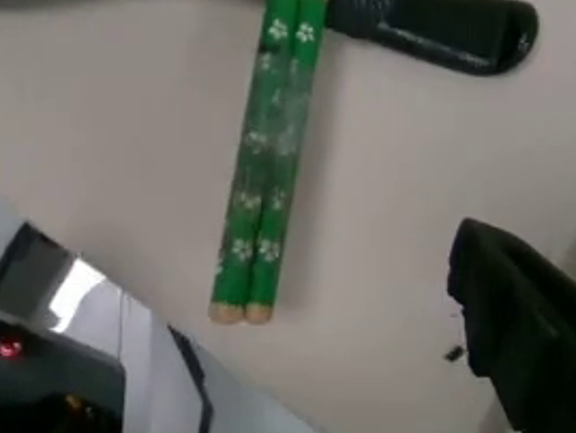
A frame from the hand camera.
**Question:** Is the gap between the camera and pixel (x=88, y=163) smaller than 100 millimetres? Answer yes or no.
**Answer:** No.

**Question:** How much distance separates the camera from pixel (x=58, y=1), in millimeters?
**Answer:** Around 181 millimetres.

**Question:** Check whether pixel (x=345, y=369) lies at a greater depth than pixel (x=170, y=419). Answer yes or no.
**Answer:** No.

